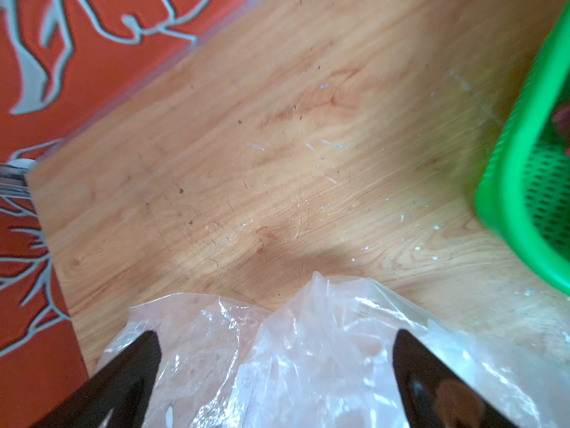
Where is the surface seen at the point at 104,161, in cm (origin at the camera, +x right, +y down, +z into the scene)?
(-24.8, -6.8, 31.3)

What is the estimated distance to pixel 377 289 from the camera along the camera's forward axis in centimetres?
25.5

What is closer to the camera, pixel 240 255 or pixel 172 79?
pixel 240 255

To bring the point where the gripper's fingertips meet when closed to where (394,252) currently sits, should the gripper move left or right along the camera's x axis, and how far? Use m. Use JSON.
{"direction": "right", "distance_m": 0.117}

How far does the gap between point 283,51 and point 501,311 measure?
0.340m

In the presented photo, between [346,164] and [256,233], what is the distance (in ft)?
0.403

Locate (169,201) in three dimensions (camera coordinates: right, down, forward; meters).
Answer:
(-0.145, -0.015, 0.293)

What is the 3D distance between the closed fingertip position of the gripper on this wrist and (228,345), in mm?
208

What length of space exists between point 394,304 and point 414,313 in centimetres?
2.0

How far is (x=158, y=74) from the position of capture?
308 mm

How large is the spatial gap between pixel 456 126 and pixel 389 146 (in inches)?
2.61

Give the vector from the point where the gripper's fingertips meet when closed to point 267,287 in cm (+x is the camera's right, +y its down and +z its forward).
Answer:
(-1.6, 2.9, 17.4)

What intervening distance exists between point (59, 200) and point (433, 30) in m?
0.510

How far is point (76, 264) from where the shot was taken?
0.311m

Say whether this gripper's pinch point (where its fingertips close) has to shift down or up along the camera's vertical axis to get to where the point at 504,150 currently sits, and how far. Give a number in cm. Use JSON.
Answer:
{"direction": "up", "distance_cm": 9.0}

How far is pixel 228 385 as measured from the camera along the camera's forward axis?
271 millimetres

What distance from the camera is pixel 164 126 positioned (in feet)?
0.988

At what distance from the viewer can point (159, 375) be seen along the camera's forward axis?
0.284 metres

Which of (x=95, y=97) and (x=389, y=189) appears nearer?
(x=389, y=189)

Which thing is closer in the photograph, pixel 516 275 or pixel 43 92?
pixel 516 275

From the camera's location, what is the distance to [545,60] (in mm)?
173

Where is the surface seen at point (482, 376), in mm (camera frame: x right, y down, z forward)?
(183, 142, 238)

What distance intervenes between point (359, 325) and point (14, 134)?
475 mm

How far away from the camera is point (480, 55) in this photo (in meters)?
0.252

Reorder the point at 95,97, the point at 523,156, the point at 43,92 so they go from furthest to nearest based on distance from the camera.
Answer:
1. the point at 95,97
2. the point at 43,92
3. the point at 523,156

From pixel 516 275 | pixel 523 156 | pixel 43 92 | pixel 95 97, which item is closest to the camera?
pixel 523 156

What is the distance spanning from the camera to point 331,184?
267mm
